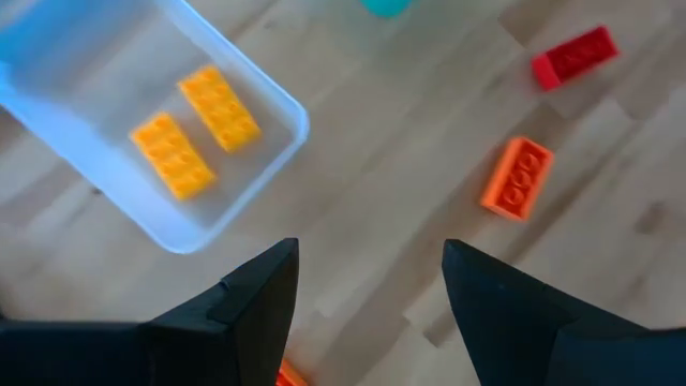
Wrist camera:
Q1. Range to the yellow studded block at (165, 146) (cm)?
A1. Approx. 26.4 centimetres

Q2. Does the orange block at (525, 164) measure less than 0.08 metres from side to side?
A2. Yes

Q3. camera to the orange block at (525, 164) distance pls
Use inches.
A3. Approx. 11.6 inches

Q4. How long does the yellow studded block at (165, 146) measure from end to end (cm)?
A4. Approx. 6.5 centimetres

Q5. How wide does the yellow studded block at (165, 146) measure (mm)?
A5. Approx. 32 millimetres

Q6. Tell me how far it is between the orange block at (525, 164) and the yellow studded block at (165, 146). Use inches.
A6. Approx. 11.6 inches

